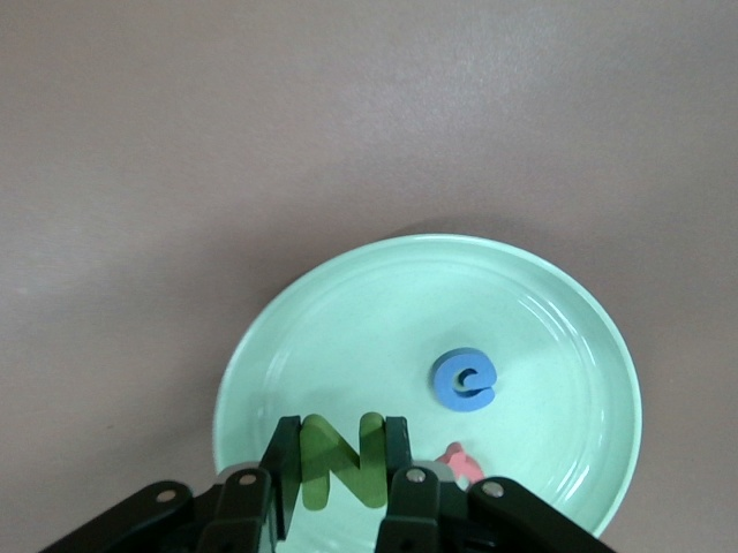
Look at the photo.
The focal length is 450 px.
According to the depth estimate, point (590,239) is 21.3 cm from the camera.
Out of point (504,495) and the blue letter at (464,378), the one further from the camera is the blue letter at (464,378).
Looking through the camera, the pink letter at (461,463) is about 22.6 cm away.
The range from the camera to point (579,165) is 20.5 cm.
